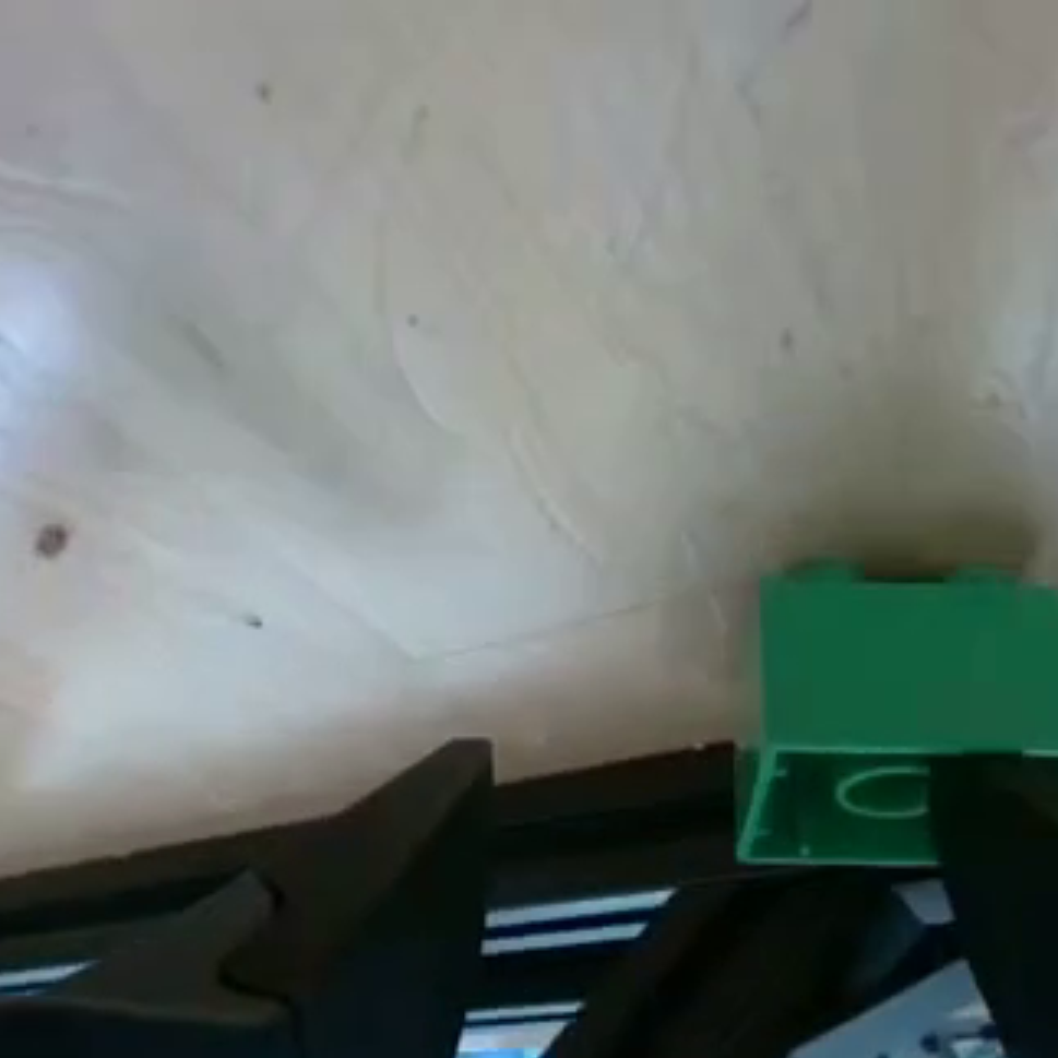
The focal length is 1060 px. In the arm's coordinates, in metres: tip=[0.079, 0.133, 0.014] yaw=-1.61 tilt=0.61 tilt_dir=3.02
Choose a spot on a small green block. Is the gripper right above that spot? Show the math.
Small green block: pixel (912, 715)
Spot straight below the gripper: (710, 583)
Gap right in the image ≈ 0.019 m
Gap up in the image ≈ 0.010 m (as if seen from straight overhead; perspective puts the point's pixel below the landing spot)
Image right, in the arm's axes = (cos(yaw), sin(yaw)) = (cos(-1.61), sin(-1.61)) = (-0.039, -0.999)
Image up, in the arm's axes = (-sin(yaw), cos(yaw)) = (0.999, -0.039)
Move = gap right * image right + gap up * image up = 0.019 * (-0.039, -0.999) + 0.010 * (0.999, -0.039) = (0.009, -0.019) m
New position = tip + move = (0.079, 0.133) + (0.009, -0.019) = (0.088, 0.114) m
Distance to move = sqrt(0.009^2 + (-0.019)^2) = 0.021 m
Lined up (within 0.02 m)? 0.021 >= 0.02, so no
